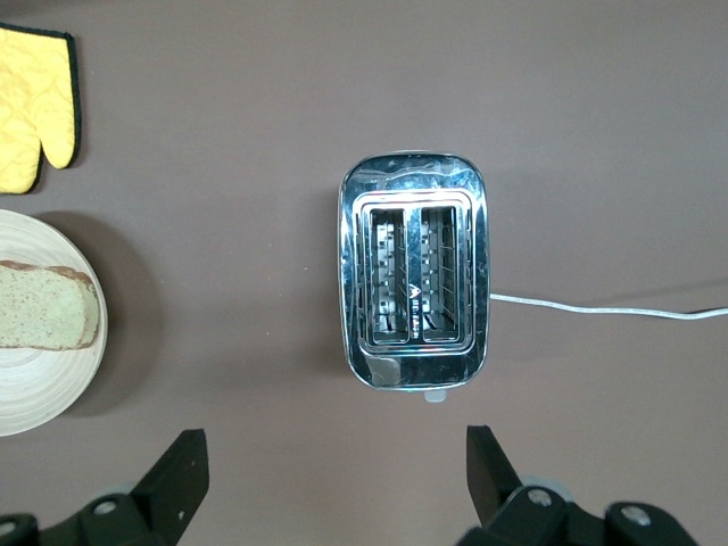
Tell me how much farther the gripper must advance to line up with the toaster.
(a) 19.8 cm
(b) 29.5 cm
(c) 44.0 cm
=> b
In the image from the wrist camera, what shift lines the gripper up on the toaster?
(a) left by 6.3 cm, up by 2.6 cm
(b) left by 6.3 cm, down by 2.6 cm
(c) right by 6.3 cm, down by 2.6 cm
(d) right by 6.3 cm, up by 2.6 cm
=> d
